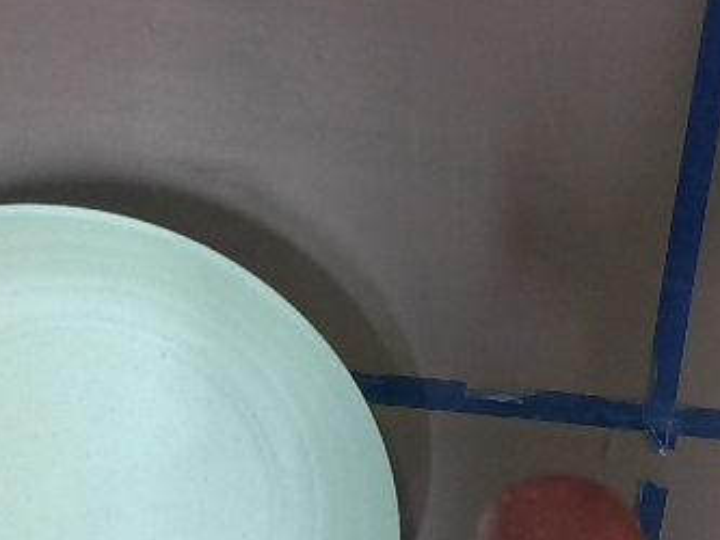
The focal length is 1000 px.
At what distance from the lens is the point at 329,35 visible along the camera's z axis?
29.7 cm

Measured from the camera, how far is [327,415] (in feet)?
0.990

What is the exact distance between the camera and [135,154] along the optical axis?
30.9 cm

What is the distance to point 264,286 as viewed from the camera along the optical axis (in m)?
0.284

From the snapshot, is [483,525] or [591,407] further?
[591,407]

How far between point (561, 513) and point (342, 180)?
0.171m

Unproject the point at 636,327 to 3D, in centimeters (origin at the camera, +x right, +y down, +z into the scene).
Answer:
(8.6, 1.8, 30.6)

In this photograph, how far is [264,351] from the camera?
30.3 centimetres

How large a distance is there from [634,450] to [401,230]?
103 mm

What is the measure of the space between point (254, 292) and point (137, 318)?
0.146 feet

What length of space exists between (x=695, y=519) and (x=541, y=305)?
8.8 centimetres

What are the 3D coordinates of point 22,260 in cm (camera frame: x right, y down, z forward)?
(-9.7, -0.3, 30.5)

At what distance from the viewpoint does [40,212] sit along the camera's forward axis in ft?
0.943

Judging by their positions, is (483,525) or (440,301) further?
(440,301)

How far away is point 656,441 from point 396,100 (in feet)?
0.444

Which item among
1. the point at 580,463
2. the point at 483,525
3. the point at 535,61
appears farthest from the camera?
the point at 580,463

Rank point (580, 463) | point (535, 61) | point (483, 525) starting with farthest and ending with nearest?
1. point (580, 463)
2. point (535, 61)
3. point (483, 525)

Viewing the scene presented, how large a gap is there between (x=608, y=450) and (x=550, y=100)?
0.113 meters

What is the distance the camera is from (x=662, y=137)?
29.4 centimetres

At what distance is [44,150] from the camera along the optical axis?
1.020 ft

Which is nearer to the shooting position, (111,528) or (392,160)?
(392,160)

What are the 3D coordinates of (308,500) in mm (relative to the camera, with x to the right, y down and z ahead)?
(-16, 72, 316)

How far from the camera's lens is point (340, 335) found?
0.315 m
